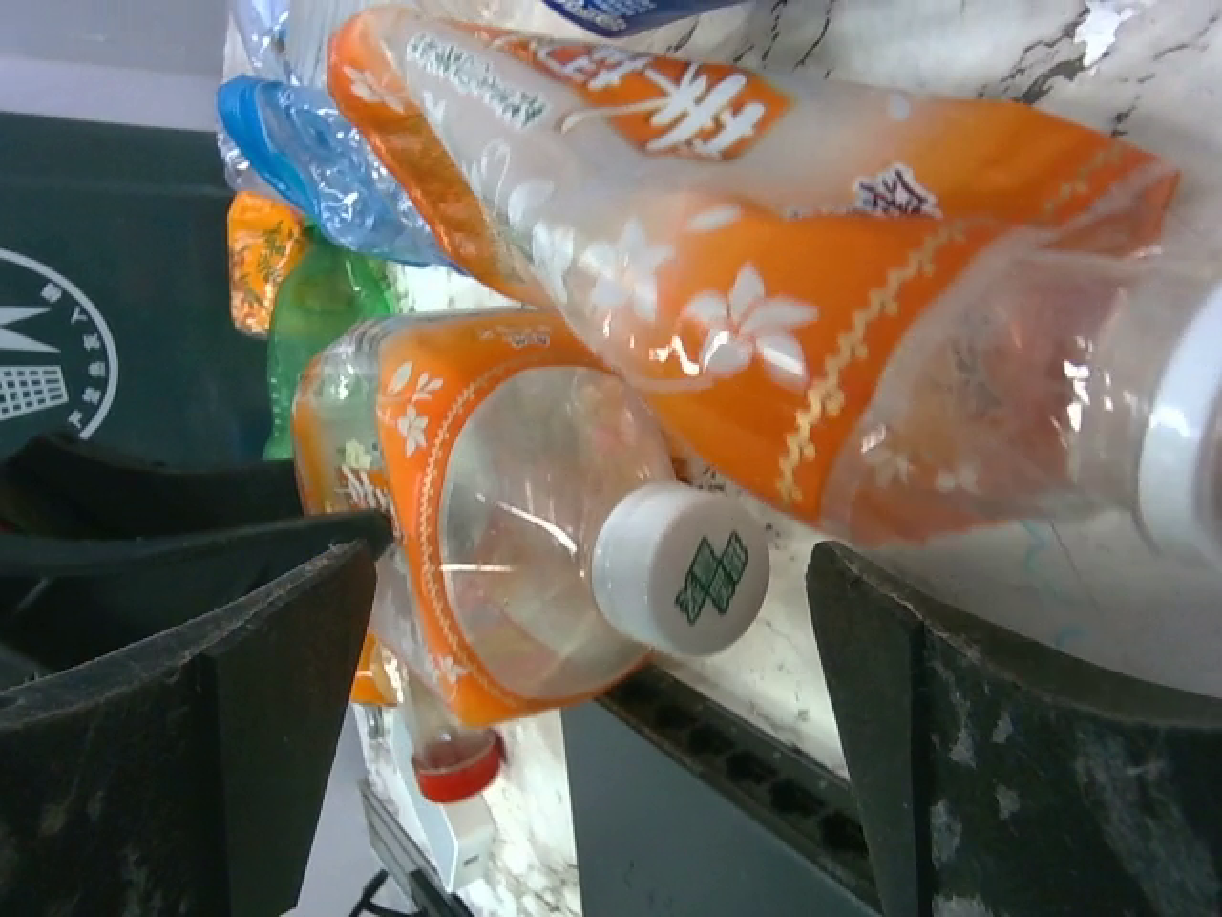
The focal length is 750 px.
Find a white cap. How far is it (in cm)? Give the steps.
Pixel: (680, 553)
Edges: (658, 648), (701, 491)
Size in pixels = √((701 − 658)² + (648 − 491)²) = 163 px
True size ≈ 2.8 cm
Distance = focal length × true size ÷ size in pixels = 750 × 2.8 ÷ 163 = 12.9 cm
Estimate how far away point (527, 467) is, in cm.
15.4
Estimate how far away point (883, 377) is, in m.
0.08
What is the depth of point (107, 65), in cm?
70.2
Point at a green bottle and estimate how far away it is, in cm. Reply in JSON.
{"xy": [333, 291], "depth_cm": 37.7}
